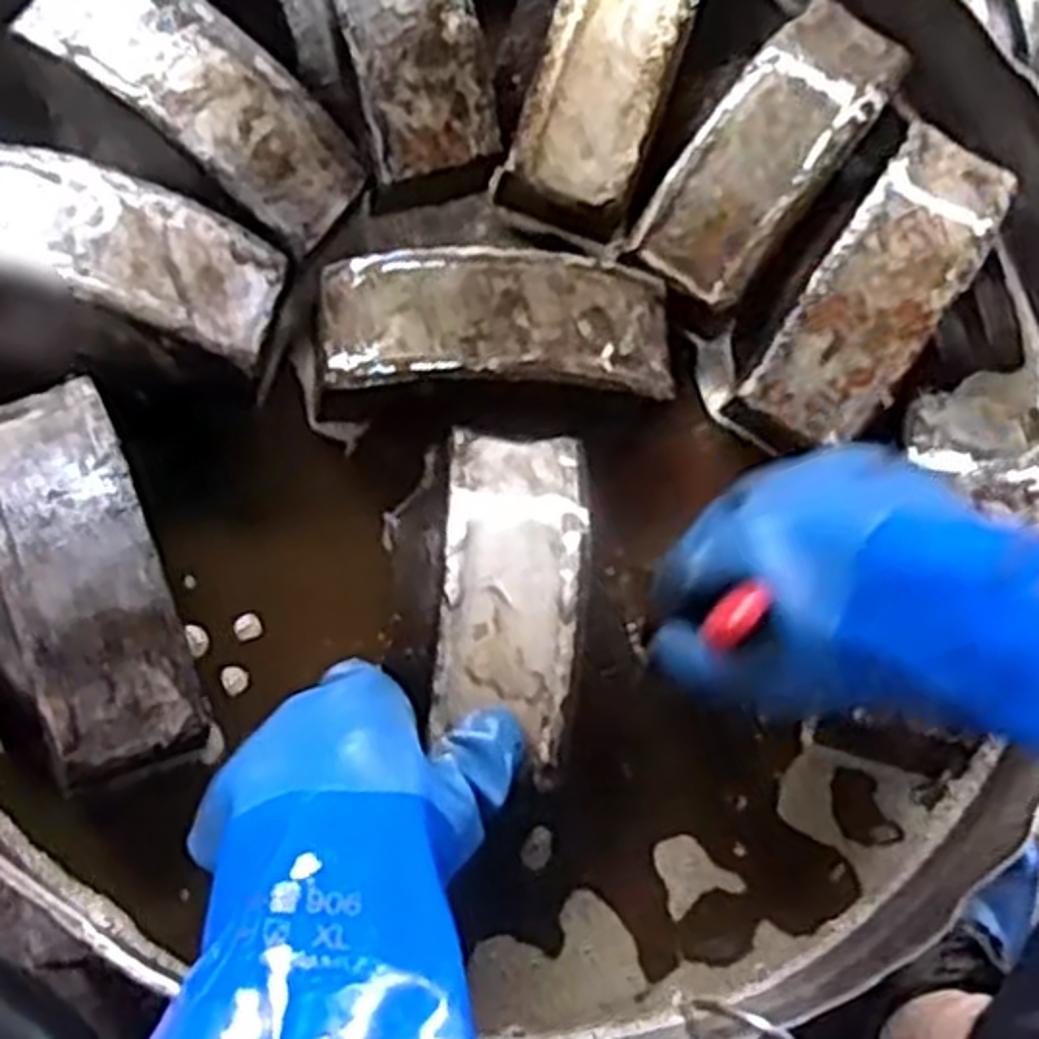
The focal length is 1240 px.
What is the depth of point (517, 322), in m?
0.539
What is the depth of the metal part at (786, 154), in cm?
57.7
